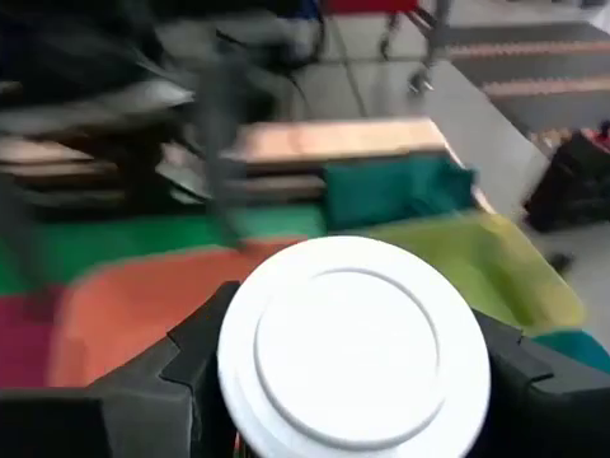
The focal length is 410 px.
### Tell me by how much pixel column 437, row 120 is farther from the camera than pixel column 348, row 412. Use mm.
That's about 2220 millimetres.

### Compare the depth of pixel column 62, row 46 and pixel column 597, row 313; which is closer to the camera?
pixel column 62, row 46

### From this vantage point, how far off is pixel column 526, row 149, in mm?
About 2108 millimetres from the camera.

